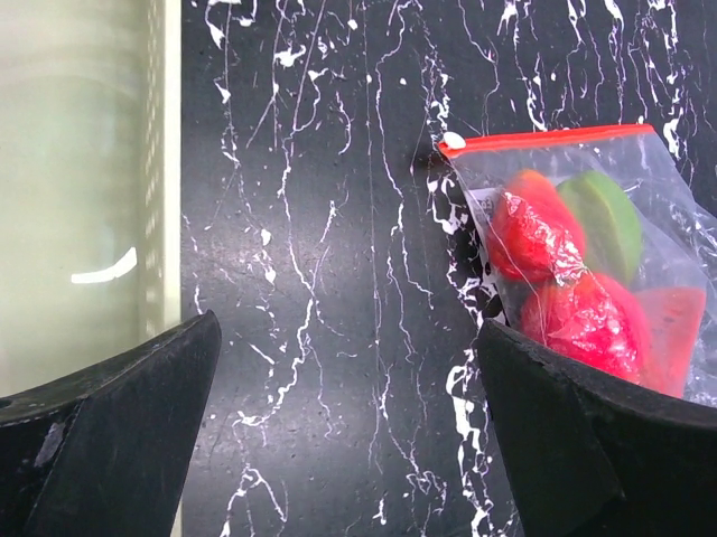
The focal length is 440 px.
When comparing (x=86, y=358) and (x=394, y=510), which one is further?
(x=394, y=510)

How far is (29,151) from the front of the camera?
0.201 metres

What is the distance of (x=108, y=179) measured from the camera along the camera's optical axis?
0.215 meters

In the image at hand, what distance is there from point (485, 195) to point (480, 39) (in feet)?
0.445

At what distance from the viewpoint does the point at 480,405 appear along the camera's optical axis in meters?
0.311

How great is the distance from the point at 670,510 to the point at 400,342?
0.735ft

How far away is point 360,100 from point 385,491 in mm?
249

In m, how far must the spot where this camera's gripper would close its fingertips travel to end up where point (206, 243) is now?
0.119

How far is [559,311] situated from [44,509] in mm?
278

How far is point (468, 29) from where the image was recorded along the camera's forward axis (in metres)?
0.327

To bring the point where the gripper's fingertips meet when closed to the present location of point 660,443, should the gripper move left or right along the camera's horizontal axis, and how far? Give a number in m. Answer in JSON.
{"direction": "right", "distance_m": 0.045}

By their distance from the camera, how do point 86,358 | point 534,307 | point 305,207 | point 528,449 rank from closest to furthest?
point 528,449
point 86,358
point 305,207
point 534,307

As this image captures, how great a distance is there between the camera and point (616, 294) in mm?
284

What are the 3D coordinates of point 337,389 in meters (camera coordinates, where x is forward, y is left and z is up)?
(0.264, 0.008, -0.071)

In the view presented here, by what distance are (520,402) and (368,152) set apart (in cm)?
20.7

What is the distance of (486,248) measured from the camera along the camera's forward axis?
297mm

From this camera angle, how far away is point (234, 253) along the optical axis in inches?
9.50

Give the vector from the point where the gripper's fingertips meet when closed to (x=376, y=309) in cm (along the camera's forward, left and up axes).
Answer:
(12.9, -1.8, -0.5)

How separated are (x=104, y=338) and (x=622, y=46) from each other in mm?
492

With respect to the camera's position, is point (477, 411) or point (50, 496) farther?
point (477, 411)

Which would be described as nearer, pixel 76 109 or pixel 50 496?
pixel 50 496

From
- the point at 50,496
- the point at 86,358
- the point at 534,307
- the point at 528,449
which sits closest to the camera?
the point at 50,496

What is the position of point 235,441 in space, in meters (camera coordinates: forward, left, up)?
(0.236, 0.062, -0.092)

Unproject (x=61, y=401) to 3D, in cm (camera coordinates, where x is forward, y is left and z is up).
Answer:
(7.6, 5.0, -2.3)

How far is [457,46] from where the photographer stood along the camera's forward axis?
1.053 feet

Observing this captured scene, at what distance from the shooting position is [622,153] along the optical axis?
0.380 meters

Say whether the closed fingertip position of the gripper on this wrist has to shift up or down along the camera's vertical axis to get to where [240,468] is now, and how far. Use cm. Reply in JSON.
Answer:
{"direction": "down", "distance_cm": 8.8}
